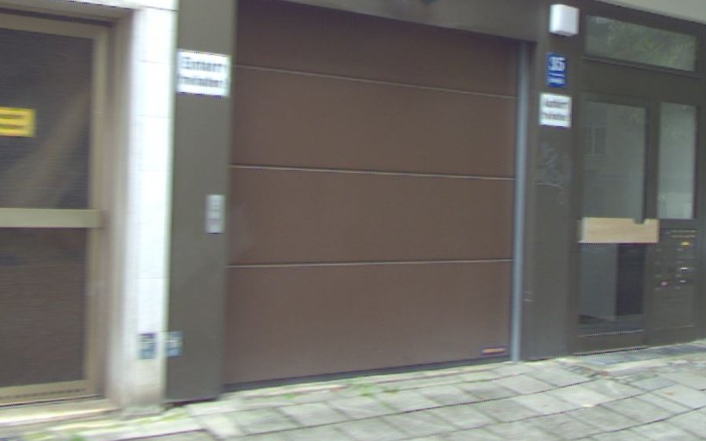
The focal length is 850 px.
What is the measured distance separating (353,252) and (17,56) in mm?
2576

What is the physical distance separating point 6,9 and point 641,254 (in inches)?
217

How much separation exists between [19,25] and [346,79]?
2238mm

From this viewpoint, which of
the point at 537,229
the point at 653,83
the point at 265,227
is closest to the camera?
the point at 265,227

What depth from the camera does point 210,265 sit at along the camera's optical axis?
515 cm

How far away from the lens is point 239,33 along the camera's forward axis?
541 centimetres

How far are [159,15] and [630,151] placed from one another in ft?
17.9

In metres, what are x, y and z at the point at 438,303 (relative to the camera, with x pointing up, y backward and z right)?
(-0.60, -6.49, 0.64)

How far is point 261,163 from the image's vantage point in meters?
5.61

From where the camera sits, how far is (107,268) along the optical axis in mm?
5016

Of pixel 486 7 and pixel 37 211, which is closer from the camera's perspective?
pixel 37 211

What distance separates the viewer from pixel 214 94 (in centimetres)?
510

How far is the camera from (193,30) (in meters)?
4.95

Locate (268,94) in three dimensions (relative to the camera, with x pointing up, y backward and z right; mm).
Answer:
(808, -5586, -564)

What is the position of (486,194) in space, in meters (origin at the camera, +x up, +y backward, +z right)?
(0.20, -6.74, 1.04)

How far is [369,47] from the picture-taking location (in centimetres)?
601

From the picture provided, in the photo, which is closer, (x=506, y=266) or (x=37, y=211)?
(x=37, y=211)

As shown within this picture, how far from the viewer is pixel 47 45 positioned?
489 cm

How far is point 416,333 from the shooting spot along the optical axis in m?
6.36

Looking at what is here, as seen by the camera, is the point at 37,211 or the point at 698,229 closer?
the point at 37,211

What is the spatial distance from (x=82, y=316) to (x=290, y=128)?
1.78 metres

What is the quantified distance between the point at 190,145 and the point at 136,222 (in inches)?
22.0

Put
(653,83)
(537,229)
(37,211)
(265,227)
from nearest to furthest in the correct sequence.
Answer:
(37,211), (265,227), (537,229), (653,83)
